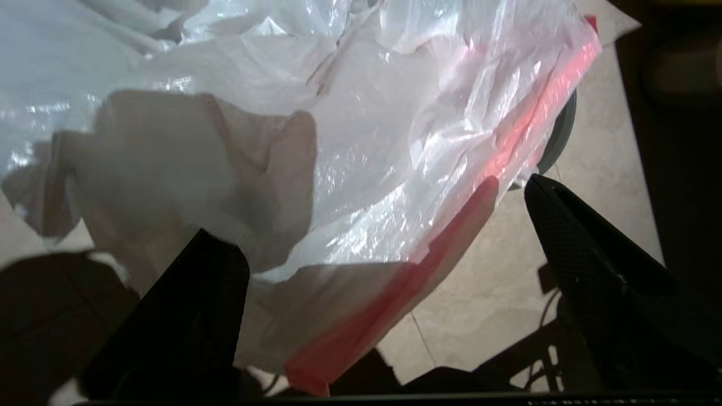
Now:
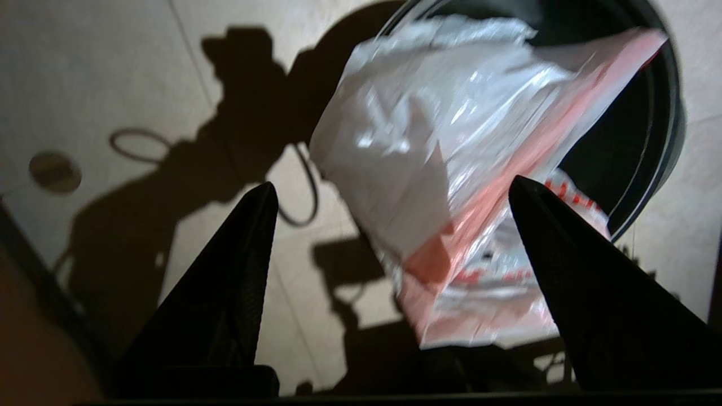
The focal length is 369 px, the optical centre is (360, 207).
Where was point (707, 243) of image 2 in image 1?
[635, 189]
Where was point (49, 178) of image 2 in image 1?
out of view
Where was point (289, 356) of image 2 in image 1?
out of view
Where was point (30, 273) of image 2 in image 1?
out of view
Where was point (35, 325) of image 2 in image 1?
out of view
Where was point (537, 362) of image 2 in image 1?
[514, 380]
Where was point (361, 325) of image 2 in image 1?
[266, 395]
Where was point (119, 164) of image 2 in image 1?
out of view
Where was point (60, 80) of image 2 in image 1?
out of view
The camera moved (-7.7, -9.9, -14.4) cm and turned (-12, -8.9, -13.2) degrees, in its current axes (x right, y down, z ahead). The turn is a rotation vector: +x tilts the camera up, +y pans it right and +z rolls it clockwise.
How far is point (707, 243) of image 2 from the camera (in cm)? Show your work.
In image 1: (635, 189)
Lens distortion: small
Corrected for the turn = (635, 189) rotated by (12, 8.9, 13.2) degrees = (748, 184)
Parallax in y = 184 − 243 = -59 px
Pixels from centre = 184 − 207 = -23 px
Depth = (focal length × move down − pixels from centre × move ahead) / parallax = (369 × (-9.9) − (-23) × (-14.4)) / (-59) = (-3653.1 − 331.2) / (-59) = -3984.3 / (-59) = 67.5 cm
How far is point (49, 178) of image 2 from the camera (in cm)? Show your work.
In image 1: out of view, so can't triangulate
Depth by eye ≈ 48.1 cm
